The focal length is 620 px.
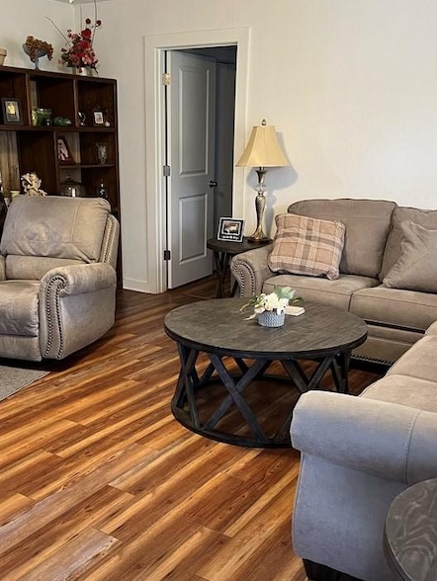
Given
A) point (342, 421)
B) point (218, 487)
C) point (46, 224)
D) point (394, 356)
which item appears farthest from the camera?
point (46, 224)

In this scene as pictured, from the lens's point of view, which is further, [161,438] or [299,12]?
[299,12]

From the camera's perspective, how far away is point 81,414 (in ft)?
10.5

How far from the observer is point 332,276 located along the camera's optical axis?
4.18 m

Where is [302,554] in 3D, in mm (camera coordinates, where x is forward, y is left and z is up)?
(1928, -264, -834)

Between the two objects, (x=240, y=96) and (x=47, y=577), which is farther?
(x=240, y=96)

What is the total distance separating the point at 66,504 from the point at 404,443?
1.40 meters

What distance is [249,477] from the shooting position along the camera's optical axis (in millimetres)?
2630

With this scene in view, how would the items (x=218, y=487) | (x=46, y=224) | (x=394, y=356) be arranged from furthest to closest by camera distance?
(x=46, y=224)
(x=394, y=356)
(x=218, y=487)

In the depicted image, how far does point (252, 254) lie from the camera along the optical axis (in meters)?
4.29

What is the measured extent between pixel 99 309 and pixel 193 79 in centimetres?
270

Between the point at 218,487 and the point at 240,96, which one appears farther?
the point at 240,96

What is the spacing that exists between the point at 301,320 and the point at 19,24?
3.67 metres

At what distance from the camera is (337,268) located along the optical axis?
13.9 ft

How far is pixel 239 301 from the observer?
352 centimetres

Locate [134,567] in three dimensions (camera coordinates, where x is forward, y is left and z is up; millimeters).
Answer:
(2032, 281, -935)

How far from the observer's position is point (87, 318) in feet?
13.0

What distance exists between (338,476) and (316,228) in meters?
2.71

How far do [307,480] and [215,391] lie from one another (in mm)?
1677

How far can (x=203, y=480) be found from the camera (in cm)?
259

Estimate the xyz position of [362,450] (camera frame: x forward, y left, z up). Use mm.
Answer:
(1687, -390, -434)

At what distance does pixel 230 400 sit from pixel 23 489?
103 centimetres

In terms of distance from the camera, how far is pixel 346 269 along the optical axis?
4364 mm
